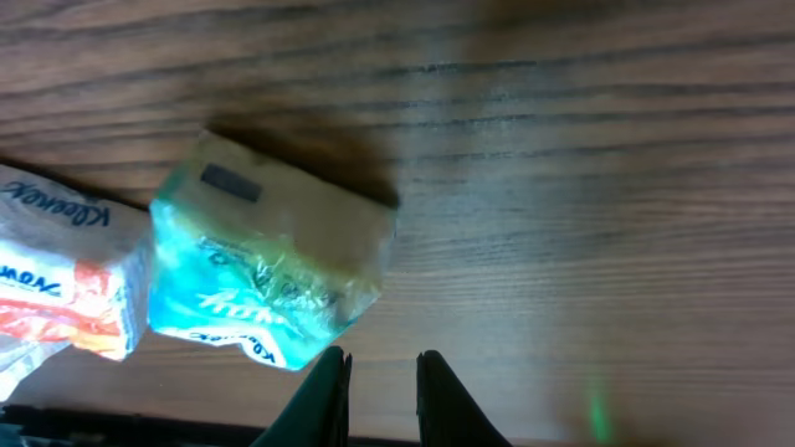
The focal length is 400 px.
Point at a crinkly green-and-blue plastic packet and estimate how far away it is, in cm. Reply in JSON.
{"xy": [271, 240], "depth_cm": 8.5}
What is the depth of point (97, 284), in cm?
10.6
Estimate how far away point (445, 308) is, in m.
0.148
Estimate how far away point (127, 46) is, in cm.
7.8
